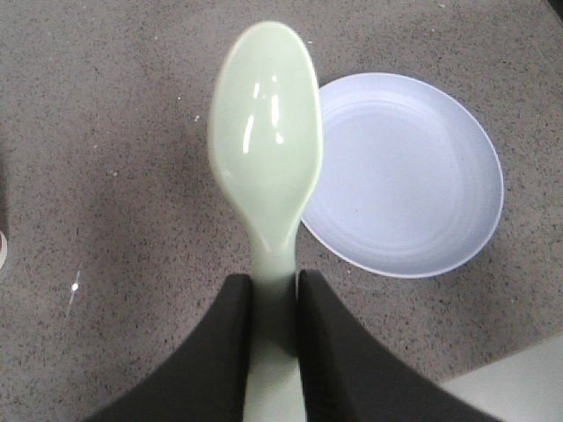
Prompt: Which sits closer to the camera, the spoon at (266, 149) or the plate at (413, 185), in this frame?
Response: Going with the spoon.

Prompt: Tell me: the surface at (214, 29) or the surface at (274, 43), which is nearer the camera?
Response: The surface at (274, 43) is closer.

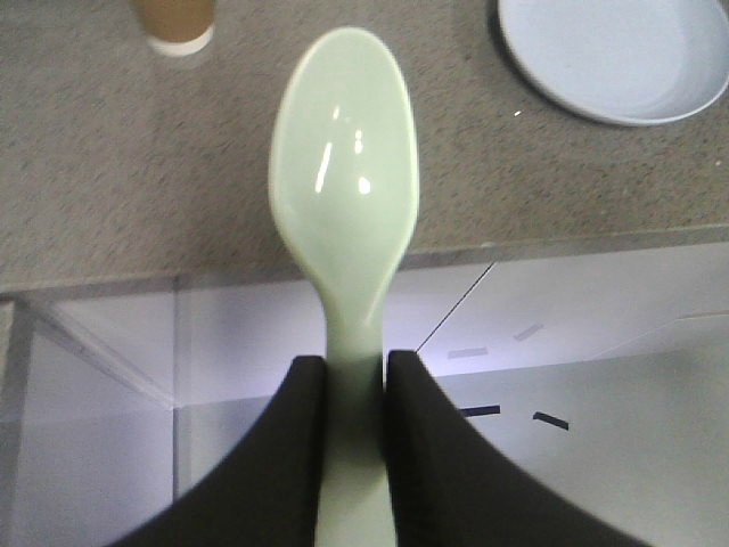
Prompt: Which sits closer to the camera, the surface at (327, 68) or the surface at (674, 410), in this frame?
Response: Going with the surface at (327, 68).

Prompt: Tell me: the mint-green spoon at (344, 184) or the surface at (616, 507), which is nearer the camera?
Response: The mint-green spoon at (344, 184) is closer.

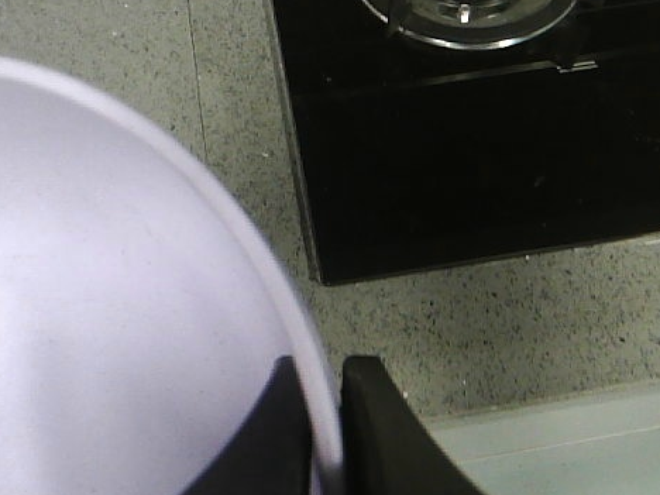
Prompt: Which sits closer to the camera, the bowl at (51, 341) or the gas hob at (515, 129), in this frame?
Response: Going with the bowl.

Prompt: Tell me: the surface at (82, 189) or the surface at (611, 198), which is nearer the camera?
Response: The surface at (82, 189) is closer.

